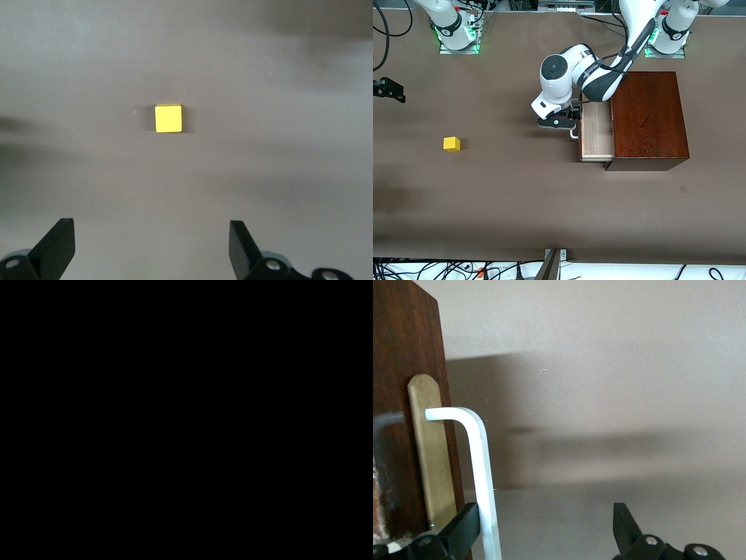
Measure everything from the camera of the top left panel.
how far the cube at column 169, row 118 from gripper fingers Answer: Around 350 mm.
